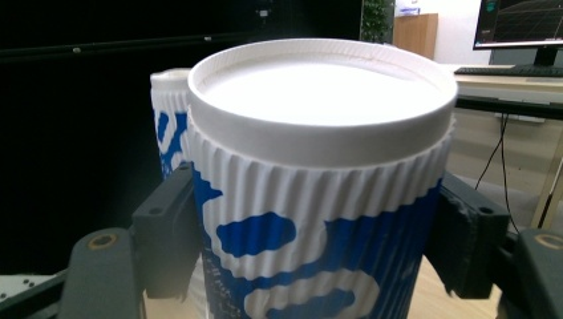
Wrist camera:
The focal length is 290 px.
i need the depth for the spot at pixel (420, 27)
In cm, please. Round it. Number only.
411
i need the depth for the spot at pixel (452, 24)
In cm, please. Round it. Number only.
395
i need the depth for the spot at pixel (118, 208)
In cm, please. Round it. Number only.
124
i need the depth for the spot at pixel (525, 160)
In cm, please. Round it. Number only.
127
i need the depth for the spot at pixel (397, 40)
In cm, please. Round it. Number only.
443
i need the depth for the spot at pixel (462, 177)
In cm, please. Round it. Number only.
149
